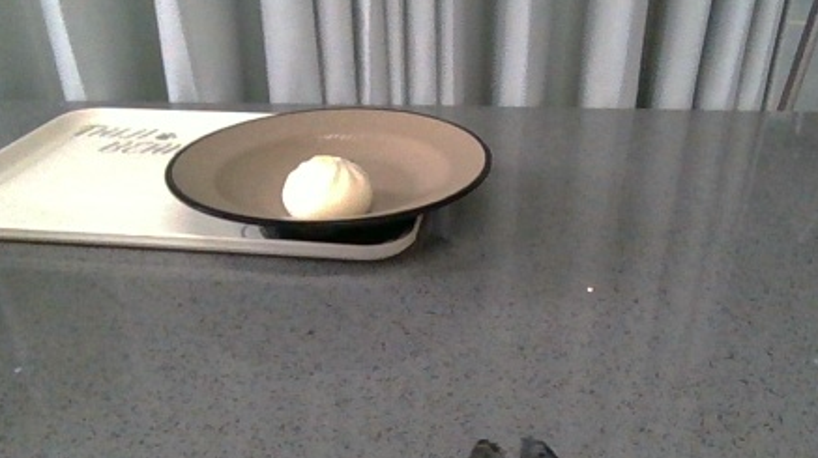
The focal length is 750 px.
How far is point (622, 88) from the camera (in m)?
0.790
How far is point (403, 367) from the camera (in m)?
0.393
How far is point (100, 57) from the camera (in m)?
0.800
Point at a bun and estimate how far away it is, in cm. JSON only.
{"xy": [328, 184], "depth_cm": 46.6}
